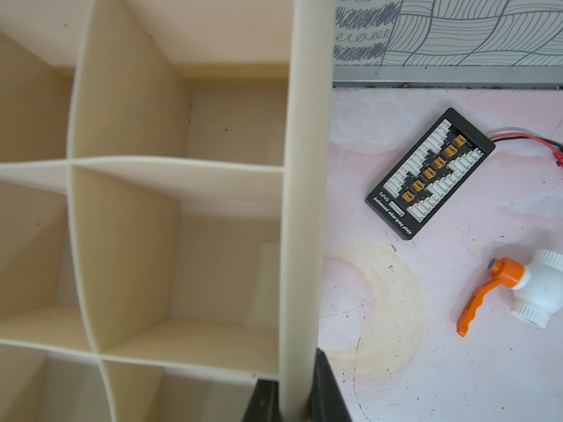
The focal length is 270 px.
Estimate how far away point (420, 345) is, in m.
0.31
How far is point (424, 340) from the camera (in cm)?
31.3
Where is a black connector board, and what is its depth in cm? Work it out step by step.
Position in the image: (453, 148)
Endpoints: (386, 221), (473, 126)
Apparent size = √((473 - 386)² + (221 - 126)²) = 129 px
True size ≈ 14.4 cm
Depth = focal length × true size / apparent size = 270 × 14.4 / 129 = 30.1 cm
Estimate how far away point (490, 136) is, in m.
0.33
